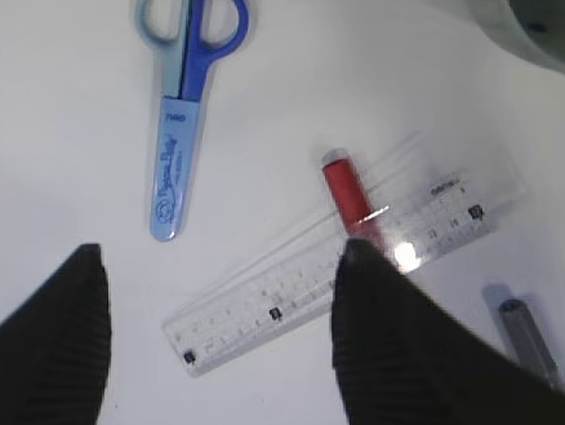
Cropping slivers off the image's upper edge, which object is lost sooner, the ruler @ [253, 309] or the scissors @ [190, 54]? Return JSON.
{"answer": "the scissors"}
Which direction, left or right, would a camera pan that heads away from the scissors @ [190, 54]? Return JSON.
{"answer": "right"}
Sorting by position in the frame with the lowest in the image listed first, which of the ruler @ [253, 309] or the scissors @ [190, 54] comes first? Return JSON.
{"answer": "the ruler"}
